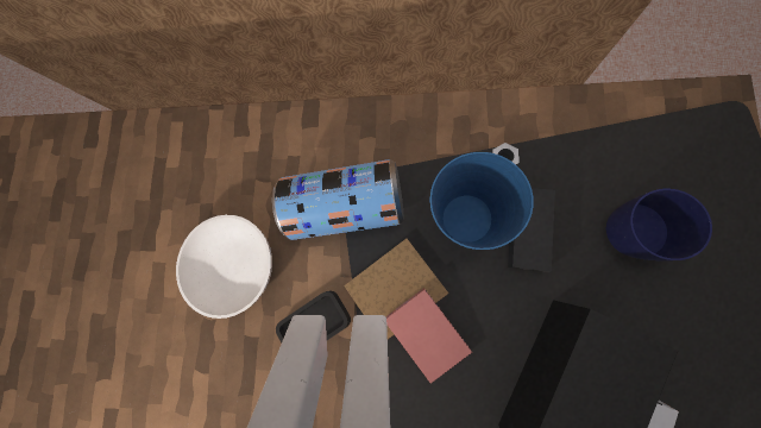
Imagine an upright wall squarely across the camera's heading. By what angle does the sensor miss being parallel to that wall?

77°

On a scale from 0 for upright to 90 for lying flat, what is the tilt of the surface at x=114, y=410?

90°

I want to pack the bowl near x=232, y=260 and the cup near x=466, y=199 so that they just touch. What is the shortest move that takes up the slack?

17.8 centimeters

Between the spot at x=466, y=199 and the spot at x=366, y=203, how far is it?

11.4 centimeters

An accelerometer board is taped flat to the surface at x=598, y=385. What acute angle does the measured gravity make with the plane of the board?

90°

